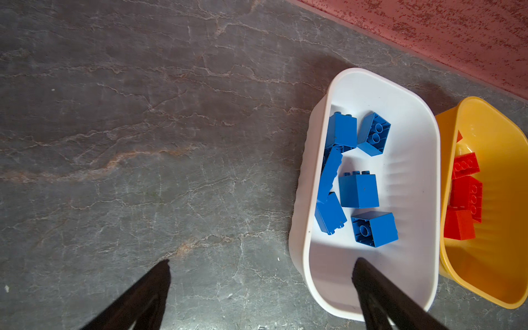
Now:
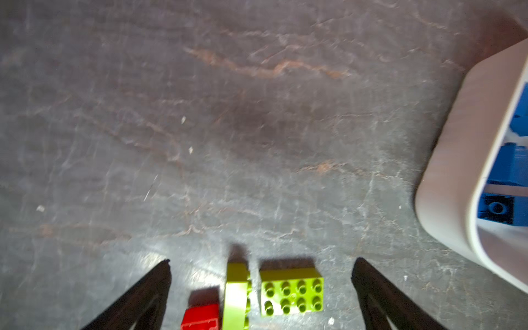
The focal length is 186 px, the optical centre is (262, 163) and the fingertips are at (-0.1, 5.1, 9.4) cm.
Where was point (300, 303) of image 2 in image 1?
out of view
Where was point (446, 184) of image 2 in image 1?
[297, 234]
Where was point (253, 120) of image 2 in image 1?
[89, 226]
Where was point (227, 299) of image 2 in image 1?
out of view
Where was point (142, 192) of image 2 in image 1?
out of view
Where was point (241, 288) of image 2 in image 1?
out of view
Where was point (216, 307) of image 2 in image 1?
out of view
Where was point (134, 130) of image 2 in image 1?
out of view
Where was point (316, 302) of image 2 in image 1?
out of view
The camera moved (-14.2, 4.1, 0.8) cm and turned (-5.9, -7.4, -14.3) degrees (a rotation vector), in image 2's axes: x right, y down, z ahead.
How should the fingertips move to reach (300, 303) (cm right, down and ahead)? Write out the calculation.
Match in image 1: out of view, so can't triangulate
Depth by eye: about 17.9 cm
Right of the camera: about 3.7 cm
Down from the camera: about 12.6 cm
From the fingertips = (right, down, depth) - fingertips = (3.7, 12.6, 17.9) - (-0.1, 5.1, 9.4) = (3.8, 7.5, 8.5) cm
Would closing now pinch that exact spot? no
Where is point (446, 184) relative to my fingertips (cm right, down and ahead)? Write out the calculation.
Match in image 1: (297, 234)
Lens distortion: small
Corrected for the turn = (297, 234) rotated by (5.9, 7.4, 14.3) degrees = (304, 224)
Parallax in x = 304 - 446 = -142 px
Pixels from centre = 304 - 262 = 42 px
Depth = (focal length * move right - pixels from centre * move ahead) / parallax = (186 * (-14.2) - 42 * 0.8) / (-142) = (-2641.2 - 33.6) / (-142) = -2674.8 / (-142) = 18.8 cm
Right of the camera: about 18.7 cm
Down from the camera: about 2.0 cm
From the fingertips = (right, down, depth) - fingertips = (18.7, 2.0, 18.8) - (-0.1, 5.1, 9.4) = (18.8, -3.1, 9.4) cm
Would closing now pinch that exact spot? no
